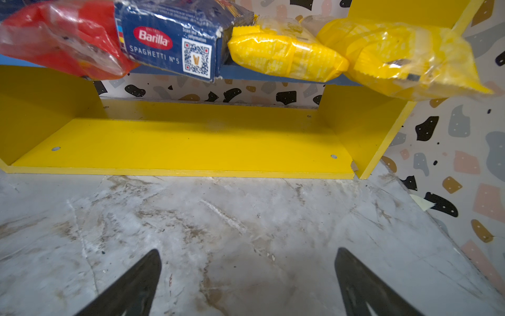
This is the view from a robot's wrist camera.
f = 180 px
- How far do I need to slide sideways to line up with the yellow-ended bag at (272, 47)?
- right by 2.0 cm
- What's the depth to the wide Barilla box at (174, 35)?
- approx. 11.5 cm
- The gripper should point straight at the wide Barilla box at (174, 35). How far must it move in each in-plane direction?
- left by 4.6 cm; up by 10.1 cm
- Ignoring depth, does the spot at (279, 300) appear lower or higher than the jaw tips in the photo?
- lower
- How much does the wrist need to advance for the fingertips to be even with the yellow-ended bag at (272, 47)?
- approx. 8.8 cm
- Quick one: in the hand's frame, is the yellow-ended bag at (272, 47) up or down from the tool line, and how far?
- up by 9.6 cm
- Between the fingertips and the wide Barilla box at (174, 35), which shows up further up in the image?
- the wide Barilla box at (174, 35)
